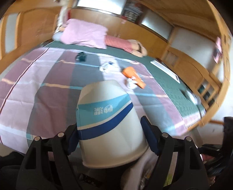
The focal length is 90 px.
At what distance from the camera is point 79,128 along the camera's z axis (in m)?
0.081

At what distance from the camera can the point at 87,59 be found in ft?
1.760

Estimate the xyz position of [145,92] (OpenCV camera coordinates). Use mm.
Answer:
(176, -9, 463)

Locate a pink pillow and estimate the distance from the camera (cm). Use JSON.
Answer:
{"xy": [84, 33], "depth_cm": 74.1}

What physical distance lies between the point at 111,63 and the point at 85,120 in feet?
1.680

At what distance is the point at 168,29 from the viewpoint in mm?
1256

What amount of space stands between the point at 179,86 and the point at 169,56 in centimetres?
101.1

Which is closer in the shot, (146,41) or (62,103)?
(62,103)

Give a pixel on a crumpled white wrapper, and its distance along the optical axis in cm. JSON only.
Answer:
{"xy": [108, 66], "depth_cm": 49.3}

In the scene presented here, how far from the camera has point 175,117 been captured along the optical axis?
1.270 feet

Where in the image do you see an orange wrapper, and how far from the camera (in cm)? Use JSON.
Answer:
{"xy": [134, 76], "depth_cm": 47.9}

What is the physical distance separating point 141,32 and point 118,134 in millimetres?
1728

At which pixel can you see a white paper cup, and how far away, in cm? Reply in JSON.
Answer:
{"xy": [108, 117], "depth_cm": 8.3}

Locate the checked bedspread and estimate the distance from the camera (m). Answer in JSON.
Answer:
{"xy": [43, 87], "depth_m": 0.261}

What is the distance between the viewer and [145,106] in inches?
14.84

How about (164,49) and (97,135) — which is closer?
(97,135)

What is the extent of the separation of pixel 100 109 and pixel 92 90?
2.2 centimetres

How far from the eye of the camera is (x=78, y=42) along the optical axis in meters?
0.731

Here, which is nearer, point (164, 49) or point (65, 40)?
point (65, 40)

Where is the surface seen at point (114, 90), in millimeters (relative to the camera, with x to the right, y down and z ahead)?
(2, -4, 96)

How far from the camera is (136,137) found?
7.7 cm

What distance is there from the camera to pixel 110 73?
0.487m

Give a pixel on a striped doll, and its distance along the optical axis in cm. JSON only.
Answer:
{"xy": [125, 44], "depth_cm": 106.4}
